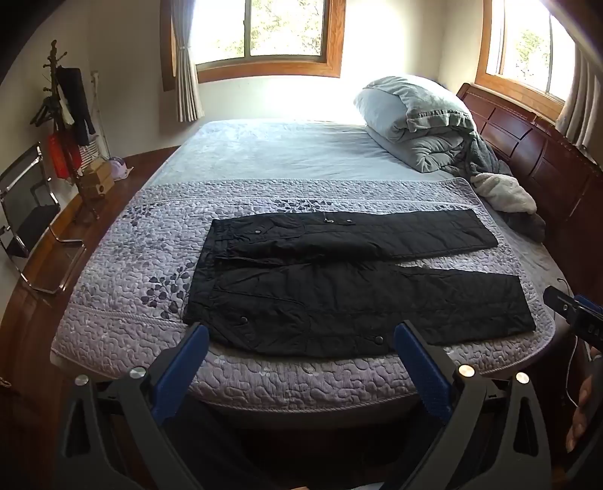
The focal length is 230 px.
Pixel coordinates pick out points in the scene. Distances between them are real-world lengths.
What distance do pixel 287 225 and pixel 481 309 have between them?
1.892 ft

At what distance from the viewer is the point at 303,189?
0.83 metres

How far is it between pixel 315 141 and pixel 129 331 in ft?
4.08

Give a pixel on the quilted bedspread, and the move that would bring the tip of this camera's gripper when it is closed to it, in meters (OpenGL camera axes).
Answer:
[124,264], offset (-0.493, 0.008, -0.380)

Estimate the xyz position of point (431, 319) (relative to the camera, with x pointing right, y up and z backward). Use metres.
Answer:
(0.295, -0.145, -0.451)

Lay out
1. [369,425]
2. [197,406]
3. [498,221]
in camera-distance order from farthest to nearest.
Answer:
1. [498,221]
2. [369,425]
3. [197,406]

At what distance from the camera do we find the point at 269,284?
0.48 metres

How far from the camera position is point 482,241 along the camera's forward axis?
2.069ft

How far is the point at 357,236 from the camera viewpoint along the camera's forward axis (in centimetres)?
58.5

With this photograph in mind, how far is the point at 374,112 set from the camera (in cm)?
110.2

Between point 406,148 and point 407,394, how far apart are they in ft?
3.55

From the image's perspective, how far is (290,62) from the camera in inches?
60.24

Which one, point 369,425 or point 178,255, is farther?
point 178,255

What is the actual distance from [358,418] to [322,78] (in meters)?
2.33

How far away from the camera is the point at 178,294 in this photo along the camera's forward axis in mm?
469

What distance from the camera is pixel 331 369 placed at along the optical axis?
0.39 m

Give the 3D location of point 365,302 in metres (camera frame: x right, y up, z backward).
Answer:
(0.136, -0.102, -0.473)

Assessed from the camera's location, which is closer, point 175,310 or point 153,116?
point 175,310
